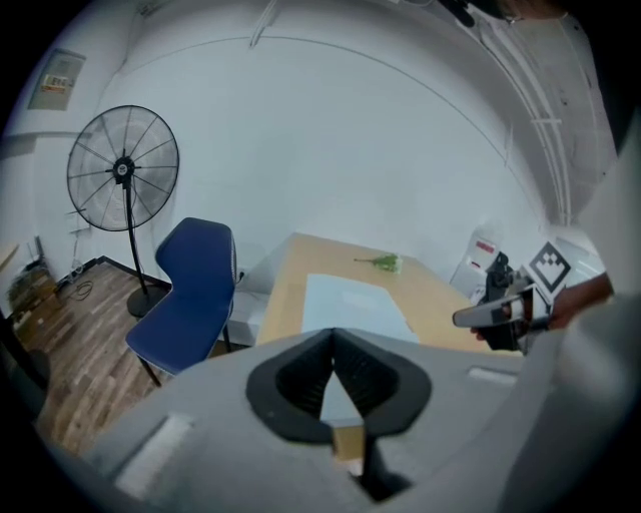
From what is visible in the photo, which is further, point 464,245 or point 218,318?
point 464,245

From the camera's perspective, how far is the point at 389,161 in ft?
3.492

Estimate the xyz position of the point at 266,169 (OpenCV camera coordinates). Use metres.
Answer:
(-0.420, -0.616, 0.974)

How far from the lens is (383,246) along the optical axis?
132.1 cm

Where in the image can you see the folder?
[351, 298]

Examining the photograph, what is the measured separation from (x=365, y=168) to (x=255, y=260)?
1142mm

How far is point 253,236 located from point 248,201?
27.3cm

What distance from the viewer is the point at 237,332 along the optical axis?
0.998 metres

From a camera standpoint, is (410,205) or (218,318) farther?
(410,205)

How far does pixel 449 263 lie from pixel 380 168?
1439 mm

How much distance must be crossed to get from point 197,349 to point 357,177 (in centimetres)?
145.0

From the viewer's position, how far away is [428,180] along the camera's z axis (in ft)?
3.794

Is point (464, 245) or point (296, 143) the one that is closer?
point (296, 143)

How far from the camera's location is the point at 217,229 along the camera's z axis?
712 millimetres

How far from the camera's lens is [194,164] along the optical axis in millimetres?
851

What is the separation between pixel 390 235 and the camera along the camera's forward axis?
1293mm

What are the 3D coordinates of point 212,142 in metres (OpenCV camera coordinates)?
(-0.845, -0.845, 0.828)

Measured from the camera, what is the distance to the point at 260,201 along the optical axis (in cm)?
104.5
